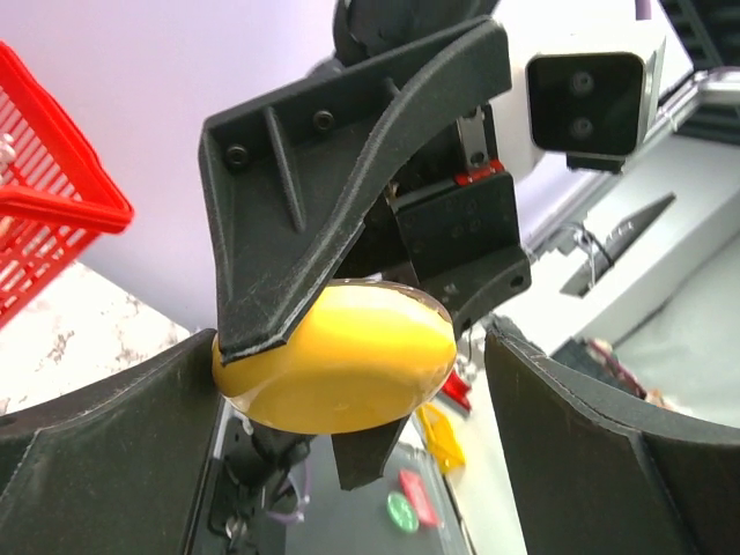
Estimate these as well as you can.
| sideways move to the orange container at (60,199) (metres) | 0.25 to the left |
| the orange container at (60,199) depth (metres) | 0.37 |
